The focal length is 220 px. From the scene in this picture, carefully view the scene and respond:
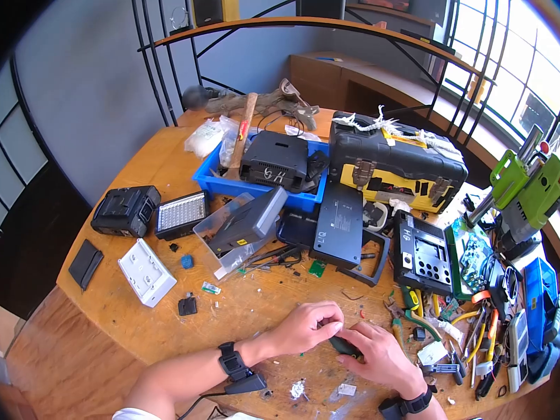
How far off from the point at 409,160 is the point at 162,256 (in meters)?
0.604

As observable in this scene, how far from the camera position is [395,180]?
0.449m

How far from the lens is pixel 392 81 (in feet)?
3.688

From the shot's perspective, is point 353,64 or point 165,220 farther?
point 353,64

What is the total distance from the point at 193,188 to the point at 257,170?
266 mm

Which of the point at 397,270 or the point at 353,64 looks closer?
the point at 397,270

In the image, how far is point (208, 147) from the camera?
66.1cm

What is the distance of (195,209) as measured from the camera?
486mm

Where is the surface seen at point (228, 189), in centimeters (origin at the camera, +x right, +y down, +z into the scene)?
(-13.2, -5.3, 54.4)

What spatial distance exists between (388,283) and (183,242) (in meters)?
0.475

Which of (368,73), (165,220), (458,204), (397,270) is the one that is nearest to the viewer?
(397,270)

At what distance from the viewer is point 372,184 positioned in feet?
1.545

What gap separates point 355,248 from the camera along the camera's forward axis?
0.382 meters

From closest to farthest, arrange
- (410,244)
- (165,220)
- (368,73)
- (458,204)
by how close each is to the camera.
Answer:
(410,244)
(165,220)
(458,204)
(368,73)

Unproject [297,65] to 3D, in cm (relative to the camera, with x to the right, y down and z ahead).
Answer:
(12.9, -117.6, 146.0)

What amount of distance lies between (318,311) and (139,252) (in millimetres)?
401

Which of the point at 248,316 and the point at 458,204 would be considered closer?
the point at 248,316

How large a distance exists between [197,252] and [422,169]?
547 mm

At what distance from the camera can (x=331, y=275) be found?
41.7 centimetres

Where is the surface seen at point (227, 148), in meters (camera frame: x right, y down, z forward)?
(-0.136, -0.163, 0.538)

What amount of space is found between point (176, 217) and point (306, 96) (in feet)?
5.108

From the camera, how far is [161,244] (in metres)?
0.469

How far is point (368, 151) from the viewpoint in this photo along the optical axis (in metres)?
0.417
